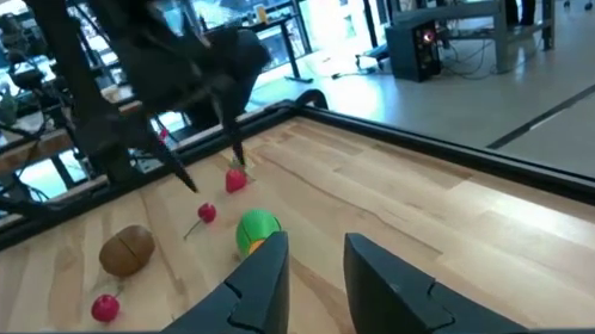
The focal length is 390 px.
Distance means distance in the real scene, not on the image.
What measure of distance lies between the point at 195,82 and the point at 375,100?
10.905 feet

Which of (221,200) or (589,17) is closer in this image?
(221,200)

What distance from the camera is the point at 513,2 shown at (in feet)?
11.527

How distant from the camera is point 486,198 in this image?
1.317 feet

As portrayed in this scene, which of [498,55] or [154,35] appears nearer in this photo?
[154,35]

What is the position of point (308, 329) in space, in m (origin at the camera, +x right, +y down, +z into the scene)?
(0.009, 0.133, 0.312)

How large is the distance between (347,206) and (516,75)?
3180 mm

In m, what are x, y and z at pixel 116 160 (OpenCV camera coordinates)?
(-0.326, -0.012, 0.694)

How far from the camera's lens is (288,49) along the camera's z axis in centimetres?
454.3

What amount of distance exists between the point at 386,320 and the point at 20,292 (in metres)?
0.585

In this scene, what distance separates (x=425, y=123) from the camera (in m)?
2.763

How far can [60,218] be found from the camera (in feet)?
2.225

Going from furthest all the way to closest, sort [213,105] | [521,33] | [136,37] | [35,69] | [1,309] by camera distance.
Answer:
[521,33] > [35,69] > [1,309] > [213,105] > [136,37]

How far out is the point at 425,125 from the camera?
274.2 cm

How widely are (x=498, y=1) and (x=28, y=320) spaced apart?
3747mm

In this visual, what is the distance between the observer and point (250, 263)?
0.082 meters

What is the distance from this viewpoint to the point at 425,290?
0.237ft

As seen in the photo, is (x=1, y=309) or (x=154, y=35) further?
(x=1, y=309)

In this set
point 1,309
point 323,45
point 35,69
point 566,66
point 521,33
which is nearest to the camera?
point 1,309

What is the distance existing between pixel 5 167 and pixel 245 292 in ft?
6.207

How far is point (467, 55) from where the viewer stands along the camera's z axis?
373.6cm

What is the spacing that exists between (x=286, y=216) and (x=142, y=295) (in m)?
0.187

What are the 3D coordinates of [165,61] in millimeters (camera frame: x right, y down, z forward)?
(-109, -87, 323)
